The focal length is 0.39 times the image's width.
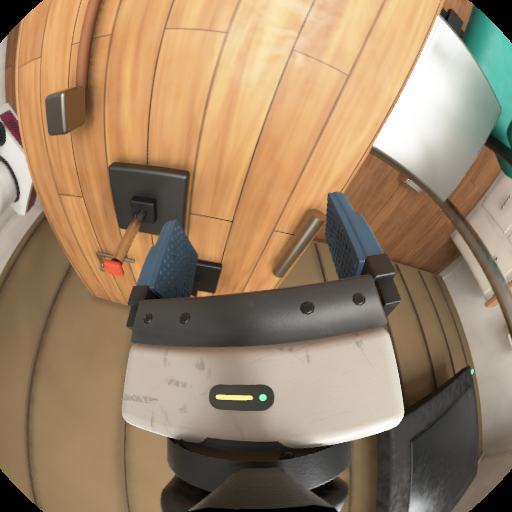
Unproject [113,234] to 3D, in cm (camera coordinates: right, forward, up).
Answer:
(-36.1, 41.8, 5.5)

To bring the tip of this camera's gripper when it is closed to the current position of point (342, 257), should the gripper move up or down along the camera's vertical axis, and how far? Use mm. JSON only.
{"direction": "down", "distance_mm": 20}

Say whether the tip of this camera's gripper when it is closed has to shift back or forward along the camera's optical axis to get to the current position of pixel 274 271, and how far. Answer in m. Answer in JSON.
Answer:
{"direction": "forward", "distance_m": 0.369}

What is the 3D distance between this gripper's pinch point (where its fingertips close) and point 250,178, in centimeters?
23.2

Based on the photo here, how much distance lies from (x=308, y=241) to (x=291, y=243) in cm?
4.0

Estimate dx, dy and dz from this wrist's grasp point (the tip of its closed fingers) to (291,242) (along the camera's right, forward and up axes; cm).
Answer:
(7.8, 30.0, 1.0)

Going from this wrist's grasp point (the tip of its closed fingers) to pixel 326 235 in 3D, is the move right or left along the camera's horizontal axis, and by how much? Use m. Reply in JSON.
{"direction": "right", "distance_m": 0.049}

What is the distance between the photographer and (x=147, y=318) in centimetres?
7.0

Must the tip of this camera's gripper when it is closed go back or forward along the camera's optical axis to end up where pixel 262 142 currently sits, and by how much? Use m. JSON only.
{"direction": "forward", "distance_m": 0.150}

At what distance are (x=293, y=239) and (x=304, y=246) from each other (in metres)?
0.028

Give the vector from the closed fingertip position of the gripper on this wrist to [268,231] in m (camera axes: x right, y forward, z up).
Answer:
(0.028, 0.301, 0.034)

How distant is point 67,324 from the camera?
0.565 metres

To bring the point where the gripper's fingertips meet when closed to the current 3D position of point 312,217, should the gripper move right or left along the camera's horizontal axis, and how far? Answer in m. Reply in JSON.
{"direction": "right", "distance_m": 0.108}

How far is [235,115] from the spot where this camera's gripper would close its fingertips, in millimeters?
222

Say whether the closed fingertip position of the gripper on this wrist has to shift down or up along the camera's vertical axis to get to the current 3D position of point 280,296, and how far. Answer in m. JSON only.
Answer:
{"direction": "down", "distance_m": 0.033}

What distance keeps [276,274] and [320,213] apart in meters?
0.194

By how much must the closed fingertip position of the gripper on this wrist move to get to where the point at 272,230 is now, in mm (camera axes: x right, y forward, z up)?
(37, 298, 36)

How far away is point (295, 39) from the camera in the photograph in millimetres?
150

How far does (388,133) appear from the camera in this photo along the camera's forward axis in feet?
0.809

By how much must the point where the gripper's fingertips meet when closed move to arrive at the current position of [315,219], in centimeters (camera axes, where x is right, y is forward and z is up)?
(11.3, 23.3, 5.0)
